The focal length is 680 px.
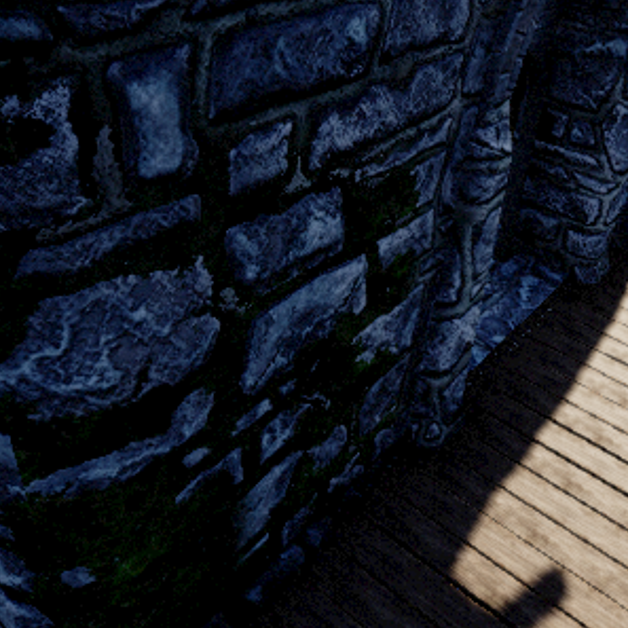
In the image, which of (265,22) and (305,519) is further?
(305,519)

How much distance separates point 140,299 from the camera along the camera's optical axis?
2.90 metres

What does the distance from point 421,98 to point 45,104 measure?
86.7 inches

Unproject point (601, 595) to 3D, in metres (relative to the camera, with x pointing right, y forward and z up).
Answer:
(2.07, 4.84, -1.99)

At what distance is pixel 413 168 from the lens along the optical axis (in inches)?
158

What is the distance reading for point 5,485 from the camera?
3140 millimetres

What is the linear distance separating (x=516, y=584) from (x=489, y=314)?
307 centimetres

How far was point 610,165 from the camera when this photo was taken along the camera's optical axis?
6947 mm

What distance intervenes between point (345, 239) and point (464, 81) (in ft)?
4.20

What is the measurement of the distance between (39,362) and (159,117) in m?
1.04

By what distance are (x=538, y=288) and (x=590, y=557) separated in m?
3.38

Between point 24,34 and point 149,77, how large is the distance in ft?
1.49

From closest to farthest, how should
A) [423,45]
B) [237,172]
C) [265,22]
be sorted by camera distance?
1. [265,22]
2. [237,172]
3. [423,45]

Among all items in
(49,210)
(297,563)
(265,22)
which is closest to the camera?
(49,210)

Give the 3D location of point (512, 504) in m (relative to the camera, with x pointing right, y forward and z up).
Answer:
(1.61, 5.43, -1.50)

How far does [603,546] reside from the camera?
5135 millimetres

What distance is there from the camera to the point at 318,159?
3.32m

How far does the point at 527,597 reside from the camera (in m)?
4.84

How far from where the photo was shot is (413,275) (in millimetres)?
4676

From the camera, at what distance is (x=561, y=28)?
662 centimetres

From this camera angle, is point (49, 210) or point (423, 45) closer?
point (49, 210)

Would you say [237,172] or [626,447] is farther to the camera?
[626,447]

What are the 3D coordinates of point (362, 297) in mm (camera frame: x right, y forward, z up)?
(323, 4270, 121)
